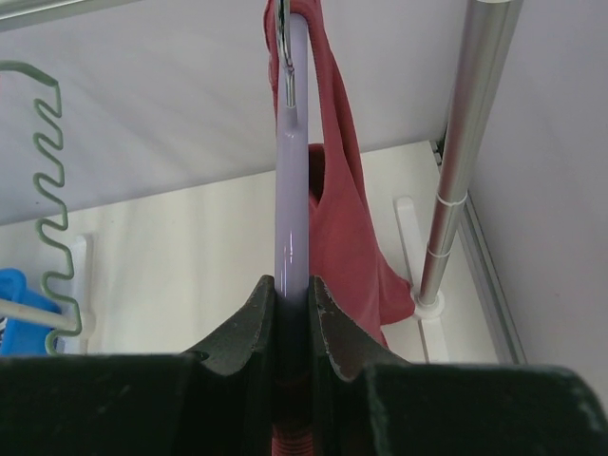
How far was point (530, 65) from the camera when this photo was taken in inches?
16.29

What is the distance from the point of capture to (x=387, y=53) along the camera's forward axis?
53.4cm

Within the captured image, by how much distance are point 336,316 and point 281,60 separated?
97mm

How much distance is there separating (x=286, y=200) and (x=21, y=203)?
86.3cm

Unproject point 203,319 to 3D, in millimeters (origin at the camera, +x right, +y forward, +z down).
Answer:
(-175, 649, 154)

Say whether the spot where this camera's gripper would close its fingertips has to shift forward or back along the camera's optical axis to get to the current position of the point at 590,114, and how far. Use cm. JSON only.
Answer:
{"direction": "forward", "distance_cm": 17.8}

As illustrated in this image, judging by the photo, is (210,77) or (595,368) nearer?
(595,368)

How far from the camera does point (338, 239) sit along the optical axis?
0.175 m

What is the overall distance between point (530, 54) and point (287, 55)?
39.8 cm

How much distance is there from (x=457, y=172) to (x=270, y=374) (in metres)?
0.197

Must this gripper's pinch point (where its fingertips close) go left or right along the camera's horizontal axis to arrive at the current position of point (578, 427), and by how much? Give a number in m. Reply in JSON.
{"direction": "right", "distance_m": 0.026}

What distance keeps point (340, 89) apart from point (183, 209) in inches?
24.62

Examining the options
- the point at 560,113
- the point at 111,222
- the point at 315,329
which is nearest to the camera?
the point at 315,329

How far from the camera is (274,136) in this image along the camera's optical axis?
2.185 feet

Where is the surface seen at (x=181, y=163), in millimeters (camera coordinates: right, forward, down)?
(-233, 708, -128)

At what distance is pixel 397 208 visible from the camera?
0.646 metres

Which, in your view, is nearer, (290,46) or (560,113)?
(290,46)

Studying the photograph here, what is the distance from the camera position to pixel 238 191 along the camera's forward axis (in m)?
0.743

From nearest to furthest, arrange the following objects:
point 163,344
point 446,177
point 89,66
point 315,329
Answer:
point 315,329
point 446,177
point 89,66
point 163,344

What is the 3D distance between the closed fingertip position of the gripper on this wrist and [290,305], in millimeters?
29

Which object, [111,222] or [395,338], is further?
[111,222]

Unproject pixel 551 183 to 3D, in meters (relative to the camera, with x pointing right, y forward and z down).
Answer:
(0.276, 0.410, -0.053)

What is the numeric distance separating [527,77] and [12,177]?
850 mm

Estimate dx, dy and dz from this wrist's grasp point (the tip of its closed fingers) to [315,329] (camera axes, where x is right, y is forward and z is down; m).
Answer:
(0.007, -0.057, 0.004)

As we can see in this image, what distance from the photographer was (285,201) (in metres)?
0.130

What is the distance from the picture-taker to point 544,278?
0.459m

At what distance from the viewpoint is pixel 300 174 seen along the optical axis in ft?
0.437
